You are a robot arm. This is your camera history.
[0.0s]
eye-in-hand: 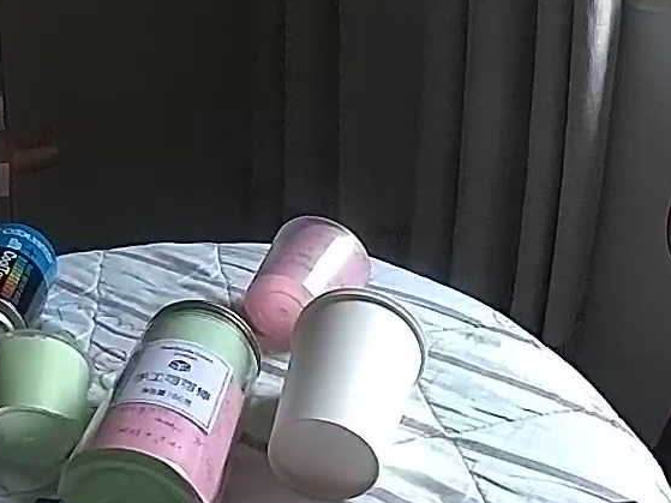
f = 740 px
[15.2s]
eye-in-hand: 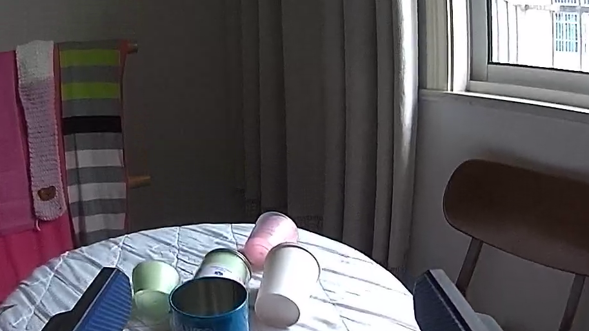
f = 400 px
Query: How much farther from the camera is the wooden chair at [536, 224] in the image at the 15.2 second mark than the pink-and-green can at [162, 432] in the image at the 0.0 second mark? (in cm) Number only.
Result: 38.6
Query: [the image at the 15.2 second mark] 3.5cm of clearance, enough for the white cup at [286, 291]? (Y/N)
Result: N
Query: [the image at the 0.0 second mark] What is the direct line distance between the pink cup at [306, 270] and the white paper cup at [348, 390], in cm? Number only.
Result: 13.5
